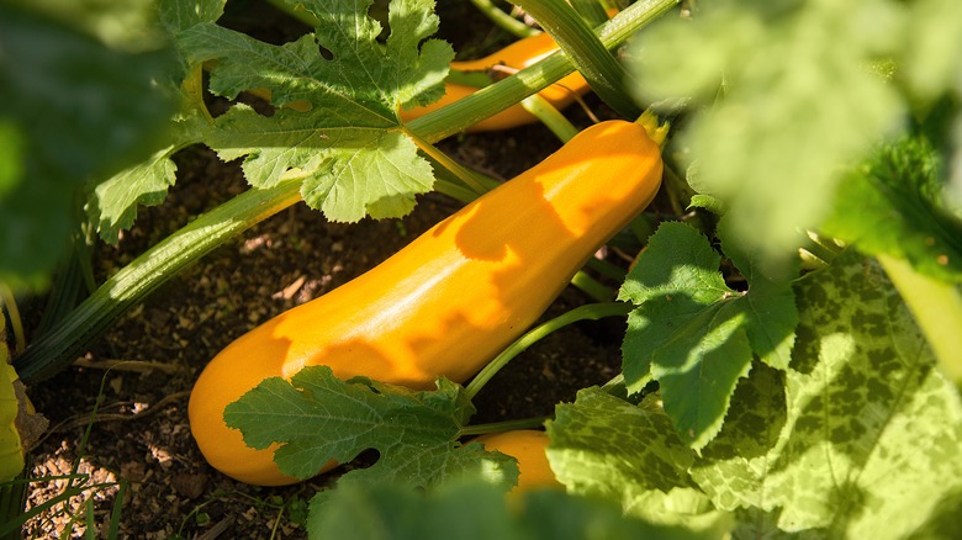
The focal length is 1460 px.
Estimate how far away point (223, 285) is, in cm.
71.0
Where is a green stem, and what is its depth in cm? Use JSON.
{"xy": [152, 275], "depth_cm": 65.2}
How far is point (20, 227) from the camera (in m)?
0.42
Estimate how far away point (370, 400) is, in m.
0.60
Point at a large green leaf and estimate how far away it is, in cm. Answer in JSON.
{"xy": [701, 328], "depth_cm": 57.2}
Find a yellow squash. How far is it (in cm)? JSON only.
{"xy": [440, 287], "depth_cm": 62.6}
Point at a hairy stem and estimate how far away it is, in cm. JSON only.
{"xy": [543, 333], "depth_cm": 64.4}
